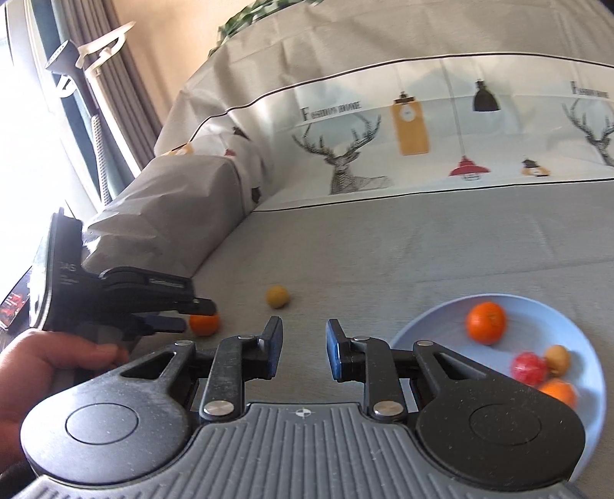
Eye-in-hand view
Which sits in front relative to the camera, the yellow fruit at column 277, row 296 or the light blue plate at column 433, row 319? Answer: The closer one is the light blue plate.
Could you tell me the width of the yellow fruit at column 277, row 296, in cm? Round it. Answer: Around 3 centimeters, I'd say.
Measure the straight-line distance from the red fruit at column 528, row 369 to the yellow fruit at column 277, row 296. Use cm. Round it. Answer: Roughly 28 centimeters in a straight line.
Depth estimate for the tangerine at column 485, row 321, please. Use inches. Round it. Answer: Estimated at 8 inches.
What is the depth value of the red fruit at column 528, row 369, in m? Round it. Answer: The camera is 0.16 meters from the red fruit at column 528, row 369.
